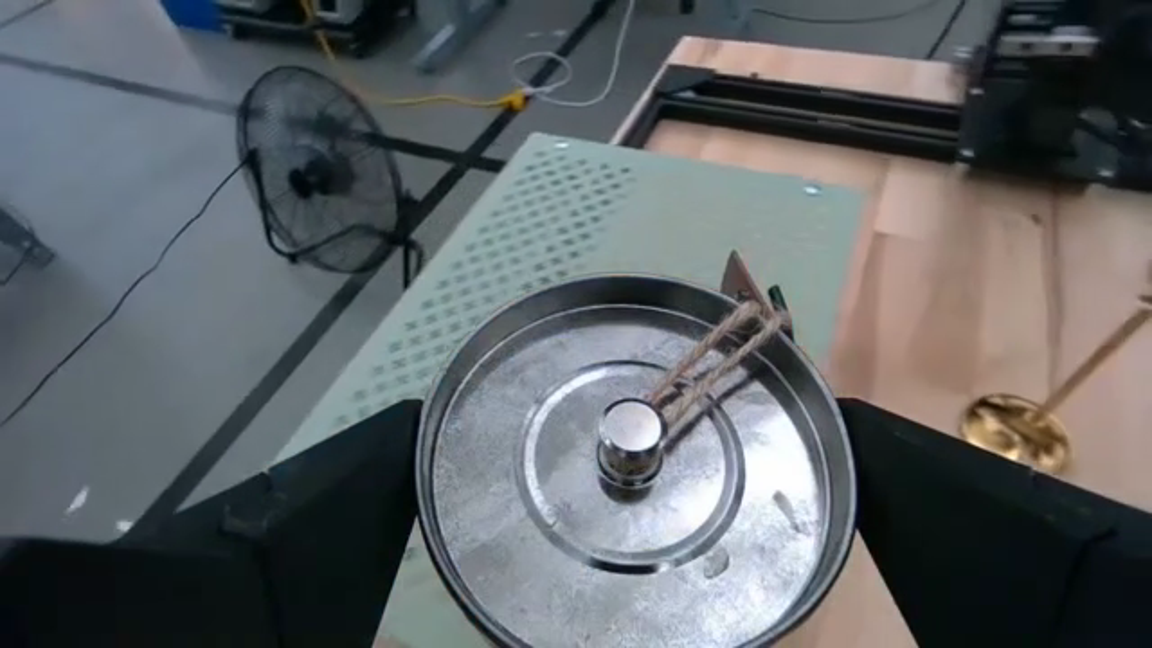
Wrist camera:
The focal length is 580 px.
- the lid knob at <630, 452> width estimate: 10 mm
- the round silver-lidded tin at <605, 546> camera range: 97 mm
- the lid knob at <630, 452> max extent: 15 mm
